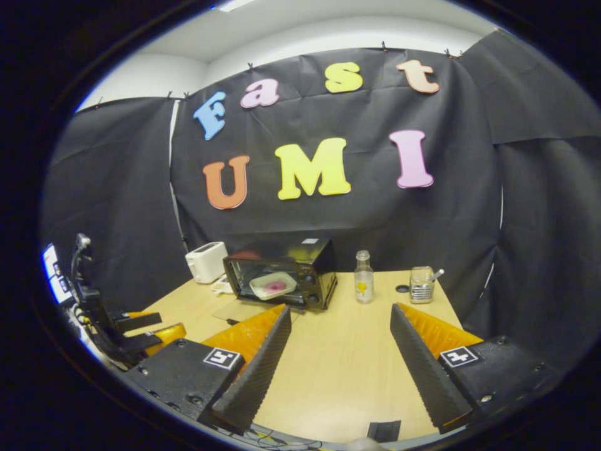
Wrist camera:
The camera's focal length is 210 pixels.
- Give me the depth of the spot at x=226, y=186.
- 1039 mm
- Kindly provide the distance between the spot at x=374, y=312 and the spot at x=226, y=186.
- 980 mm
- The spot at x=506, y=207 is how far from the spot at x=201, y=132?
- 1727 mm
